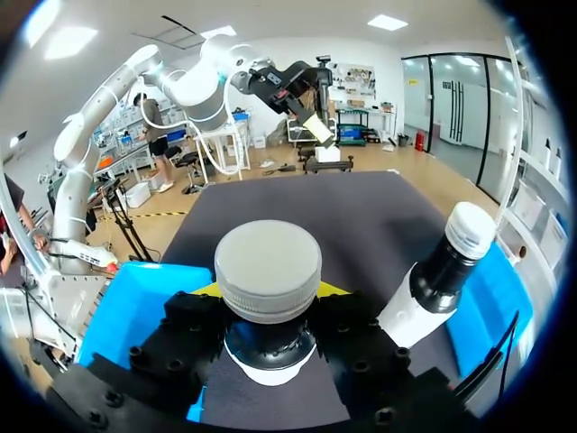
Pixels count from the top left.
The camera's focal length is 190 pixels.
The range from the camera to the spot at pixel 353,141 is 3491 mm.
The spot at pixel 288,336 lies at roughly 77 mm from the camera.
The distance from the spot at pixel 377,238 to the spot at pixel 420,146 is 4316 mm.
Between the spot at pixel 377,238 and the spot at pixel 420,146, the nearer to the camera turns out to be the spot at pixel 377,238.
The real-world distance between the spot at pixel 288,336 and the spot at pixel 263,364 is approximately 30 mm.
